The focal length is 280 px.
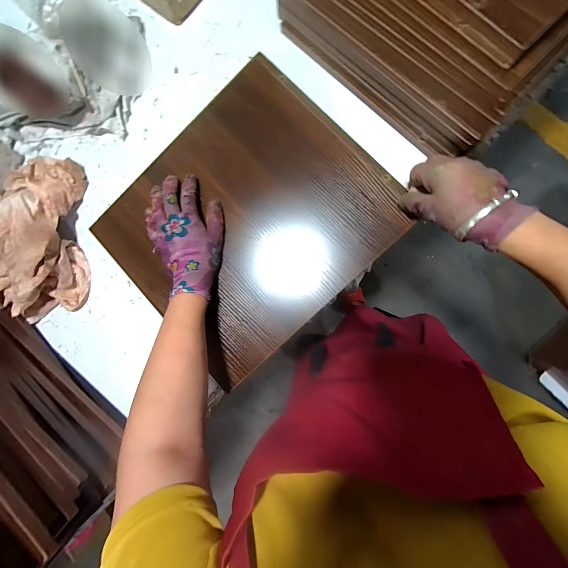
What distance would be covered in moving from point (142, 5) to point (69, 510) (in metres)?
0.75

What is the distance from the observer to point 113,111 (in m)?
0.47

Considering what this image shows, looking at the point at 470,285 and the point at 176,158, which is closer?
the point at 176,158

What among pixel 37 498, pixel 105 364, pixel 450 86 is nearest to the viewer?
pixel 37 498

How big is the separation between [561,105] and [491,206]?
174.2 cm

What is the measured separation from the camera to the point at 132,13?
0.48 m

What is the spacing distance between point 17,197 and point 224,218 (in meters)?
0.31

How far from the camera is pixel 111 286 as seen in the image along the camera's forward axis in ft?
1.58

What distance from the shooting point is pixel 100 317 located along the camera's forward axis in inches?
18.91

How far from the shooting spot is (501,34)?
0.846 ft

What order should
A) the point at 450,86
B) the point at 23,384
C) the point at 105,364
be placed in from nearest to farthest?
the point at 450,86 < the point at 23,384 < the point at 105,364

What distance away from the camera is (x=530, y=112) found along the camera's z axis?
1283 mm

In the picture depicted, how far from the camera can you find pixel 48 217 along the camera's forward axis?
1.425 ft

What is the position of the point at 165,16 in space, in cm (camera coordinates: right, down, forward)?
(-20.3, -45.7, 47.4)

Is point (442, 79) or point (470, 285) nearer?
point (442, 79)

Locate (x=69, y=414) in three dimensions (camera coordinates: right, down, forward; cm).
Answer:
(-31.0, 18.8, 40.0)

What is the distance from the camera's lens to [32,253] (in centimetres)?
40.7

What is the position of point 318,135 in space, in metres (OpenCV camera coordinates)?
(0.050, -0.220, 0.409)

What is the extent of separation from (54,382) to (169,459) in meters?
0.30

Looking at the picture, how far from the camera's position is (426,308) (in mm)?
1337

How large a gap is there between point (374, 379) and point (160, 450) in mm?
214

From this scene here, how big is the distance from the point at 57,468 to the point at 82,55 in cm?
63.7
